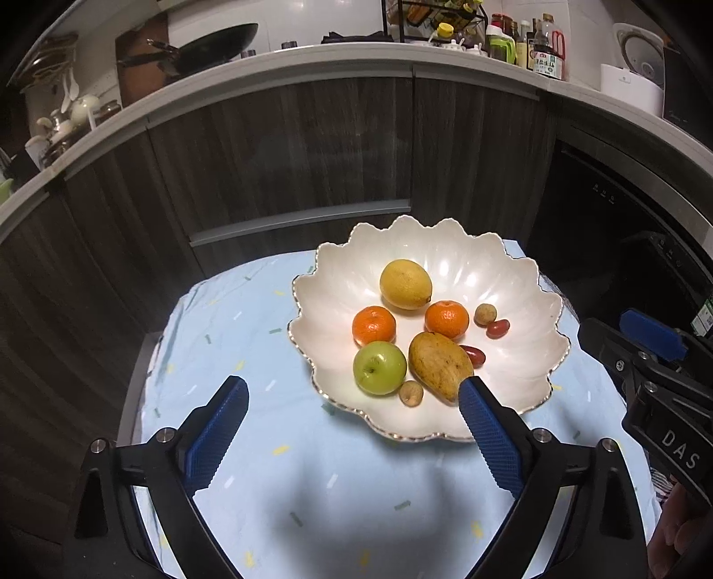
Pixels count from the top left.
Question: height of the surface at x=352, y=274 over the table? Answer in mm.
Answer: 33

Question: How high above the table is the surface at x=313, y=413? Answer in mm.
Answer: 0

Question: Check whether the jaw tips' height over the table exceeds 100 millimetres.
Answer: Yes.

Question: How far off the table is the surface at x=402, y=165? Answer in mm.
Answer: 53

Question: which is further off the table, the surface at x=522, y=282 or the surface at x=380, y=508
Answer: surface at x=522, y=282

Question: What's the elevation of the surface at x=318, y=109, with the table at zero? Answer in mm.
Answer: 195

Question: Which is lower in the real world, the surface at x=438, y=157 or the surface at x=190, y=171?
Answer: surface at x=438, y=157

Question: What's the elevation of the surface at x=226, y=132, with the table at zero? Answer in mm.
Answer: 182

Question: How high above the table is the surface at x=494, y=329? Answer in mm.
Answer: 23

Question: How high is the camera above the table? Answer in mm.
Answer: 248

